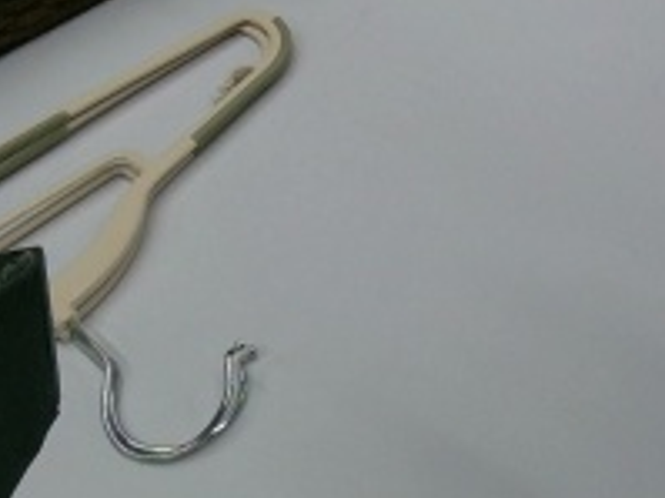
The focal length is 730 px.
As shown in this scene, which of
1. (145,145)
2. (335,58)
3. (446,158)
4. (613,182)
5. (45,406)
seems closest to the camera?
(45,406)

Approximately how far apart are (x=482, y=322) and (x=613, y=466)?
0.206 feet

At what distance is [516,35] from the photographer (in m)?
0.39

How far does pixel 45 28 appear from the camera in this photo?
1.521 ft

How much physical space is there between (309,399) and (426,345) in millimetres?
44

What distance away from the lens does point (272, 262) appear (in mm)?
287

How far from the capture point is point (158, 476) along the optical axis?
0.737ft

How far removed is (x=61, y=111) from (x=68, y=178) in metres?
0.04

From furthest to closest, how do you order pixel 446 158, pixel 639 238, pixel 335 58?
1. pixel 335 58
2. pixel 446 158
3. pixel 639 238

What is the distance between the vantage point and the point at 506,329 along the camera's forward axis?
24.8 centimetres

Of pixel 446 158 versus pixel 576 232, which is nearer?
pixel 576 232

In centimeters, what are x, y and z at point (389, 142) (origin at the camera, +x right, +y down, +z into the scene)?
(2.6, -4.9, 33.3)

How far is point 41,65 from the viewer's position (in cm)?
43.4

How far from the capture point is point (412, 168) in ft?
1.04

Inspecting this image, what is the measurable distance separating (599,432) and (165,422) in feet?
0.44

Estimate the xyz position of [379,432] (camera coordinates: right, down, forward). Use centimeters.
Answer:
(1.4, 5.7, 22.6)

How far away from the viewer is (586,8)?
15.62 inches

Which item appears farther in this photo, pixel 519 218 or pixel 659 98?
pixel 659 98

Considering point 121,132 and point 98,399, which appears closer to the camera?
point 98,399

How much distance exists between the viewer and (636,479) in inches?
8.08

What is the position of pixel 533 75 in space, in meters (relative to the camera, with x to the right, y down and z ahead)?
(0.098, -0.085, 0.356)

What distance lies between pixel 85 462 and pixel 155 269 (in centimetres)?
8.6

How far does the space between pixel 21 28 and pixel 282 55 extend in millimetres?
184
